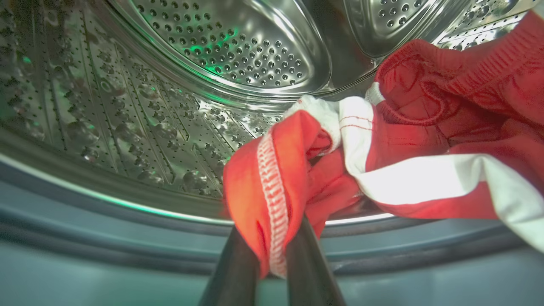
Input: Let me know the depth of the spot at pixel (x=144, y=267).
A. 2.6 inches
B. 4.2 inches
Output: B
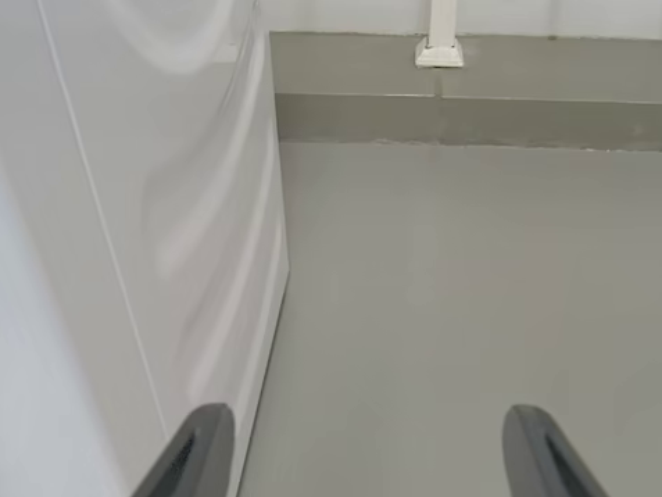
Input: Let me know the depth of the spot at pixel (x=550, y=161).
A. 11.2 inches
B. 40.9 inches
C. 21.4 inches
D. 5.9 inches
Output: B
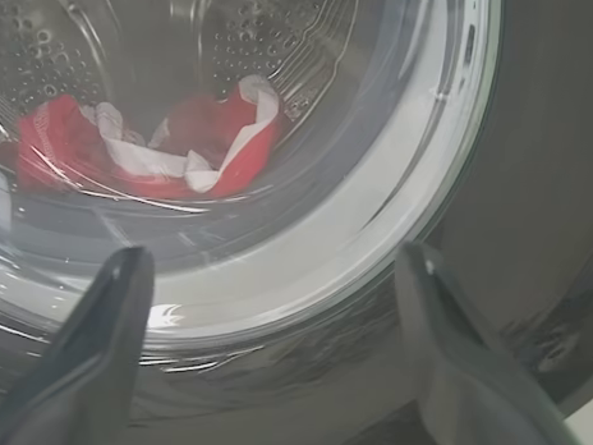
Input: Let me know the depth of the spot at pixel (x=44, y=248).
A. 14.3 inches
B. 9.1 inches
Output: A
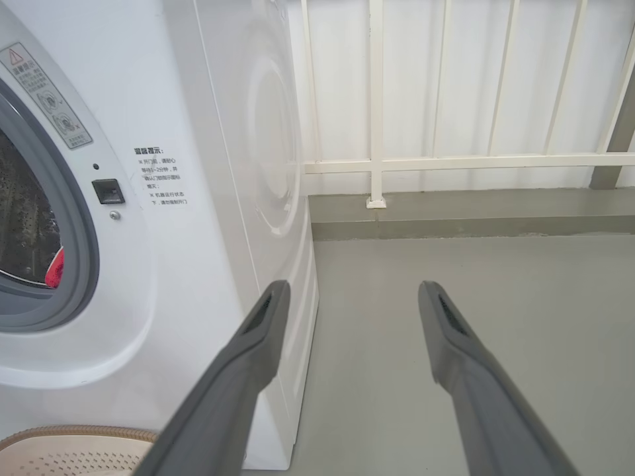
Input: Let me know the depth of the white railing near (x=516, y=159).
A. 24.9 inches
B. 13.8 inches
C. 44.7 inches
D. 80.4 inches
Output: C
